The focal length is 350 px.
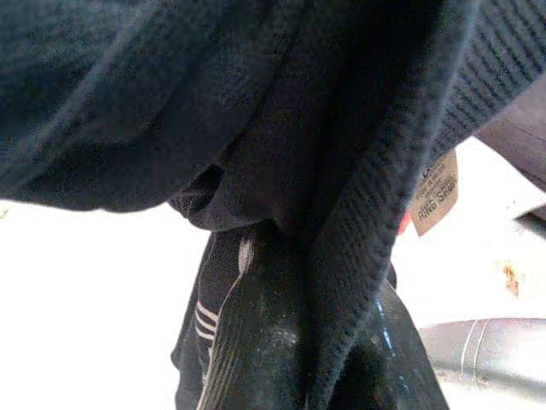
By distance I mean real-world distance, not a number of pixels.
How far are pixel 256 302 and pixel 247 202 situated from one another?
0.02 metres

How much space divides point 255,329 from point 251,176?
0.03 m

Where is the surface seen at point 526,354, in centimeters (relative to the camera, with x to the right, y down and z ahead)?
(21.4, 12.8, 29.5)

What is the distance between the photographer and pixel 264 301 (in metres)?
0.06

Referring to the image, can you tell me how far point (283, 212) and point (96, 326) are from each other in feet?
2.76

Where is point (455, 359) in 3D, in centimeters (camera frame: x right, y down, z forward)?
(17.0, 14.7, 33.0)

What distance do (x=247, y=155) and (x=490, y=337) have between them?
1.176ft

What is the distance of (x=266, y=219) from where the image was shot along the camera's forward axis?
0.260 feet

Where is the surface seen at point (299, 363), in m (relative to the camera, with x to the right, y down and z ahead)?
(0.003, 0.025, 0.055)

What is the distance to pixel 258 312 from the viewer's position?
59 mm

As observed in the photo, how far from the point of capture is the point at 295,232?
70 mm

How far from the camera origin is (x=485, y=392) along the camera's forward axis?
0.30 metres

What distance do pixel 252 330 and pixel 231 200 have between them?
2.7 cm

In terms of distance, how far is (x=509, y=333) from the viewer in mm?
319

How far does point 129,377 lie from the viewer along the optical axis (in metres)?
0.72

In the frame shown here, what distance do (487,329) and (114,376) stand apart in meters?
0.70

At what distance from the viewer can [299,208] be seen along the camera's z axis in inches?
2.61

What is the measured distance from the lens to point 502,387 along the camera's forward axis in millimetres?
294
